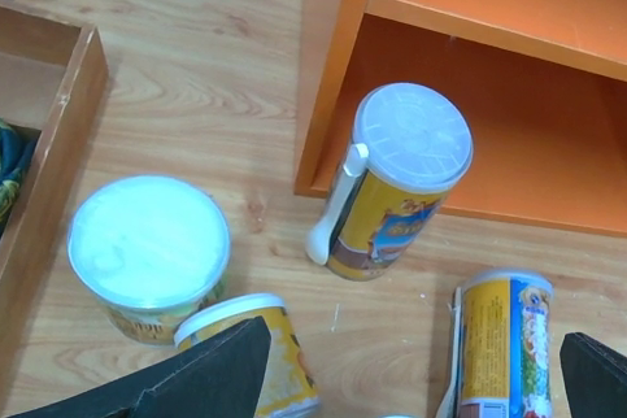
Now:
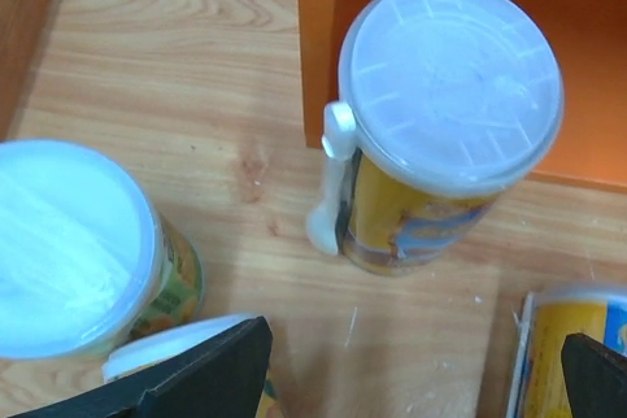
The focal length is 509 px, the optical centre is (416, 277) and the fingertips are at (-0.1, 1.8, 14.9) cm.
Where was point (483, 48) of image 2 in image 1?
[428, 118]
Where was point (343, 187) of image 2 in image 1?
[346, 202]
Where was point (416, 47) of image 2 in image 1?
[394, 116]
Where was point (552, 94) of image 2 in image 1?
[466, 141]
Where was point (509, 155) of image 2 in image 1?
[448, 169]
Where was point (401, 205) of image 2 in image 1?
[387, 205]
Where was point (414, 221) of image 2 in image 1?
[392, 218]
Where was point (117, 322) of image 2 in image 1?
[206, 286]
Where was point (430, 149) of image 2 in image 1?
[407, 166]
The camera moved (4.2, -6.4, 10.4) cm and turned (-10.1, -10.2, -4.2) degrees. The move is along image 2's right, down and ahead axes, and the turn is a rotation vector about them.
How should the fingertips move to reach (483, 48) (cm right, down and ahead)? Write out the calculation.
Match in image 1: (428, 118)
Lens distortion: small
Corrected for the turn = (428, 118) rotated by (10.1, 10.2, 4.2) degrees = (541, 12)
Disparity in x = 541 - 483 = 58 px
Pixels from centre = 541 - 416 = 125 px
Depth = (focal length × move right - pixels from centre × move ahead) / disparity = (509 × 4.2 - 125 × 10.4) / 58 = (2137.8 - 1300) / 58 = 837.8 / 58 = 14.4 cm
Right of the camera = (x - centre x) × depth / focal length = (483 - 416) × 14.4 / 509 = 1.9 cm
Down from the camera = (y - centre y) × depth / focal length = (48 - 277) × 14.4 / 509 = -6.5 cm
From the fingertips = (right, down, depth) - fingertips = (1.9, -6.5, 14.4) - (-0.1, 1.8, 14.9) = (2.0, -8.3, -0.5) cm
Between the fingers? no
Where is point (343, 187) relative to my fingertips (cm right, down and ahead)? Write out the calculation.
Match in image 1: (346, 202)
Lens distortion: small
Corrected for the turn = (346, 202) rotated by (10.1, 10.2, 4.2) degrees = (445, 106)
Disparity in x = 445 - 343 = 102 px
Pixels from centre = 445 - 416 = 29 px
Depth = (focal length × move right - pixels from centre × move ahead) / disparity = (509 × 4.2 - 29 × 10.4) / 102 = (2137.8 - 301.6) / 102 = 1836.2 / 102 = 18.0 cm
Right of the camera = (x - centre x) × depth / focal length = (343 - 416) × 18.0 / 509 = -2.6 cm
Down from the camera = (y - centre y) × depth / focal length = (187 - 277) × 18.0 / 509 = -3.2 cm
From the fingertips = (right, down, depth) - fingertips = (-2.6, -3.2, 18.0) - (-0.1, 1.8, 14.9) = (-2.5, -5.0, 3.1) cm
Between the fingers? no
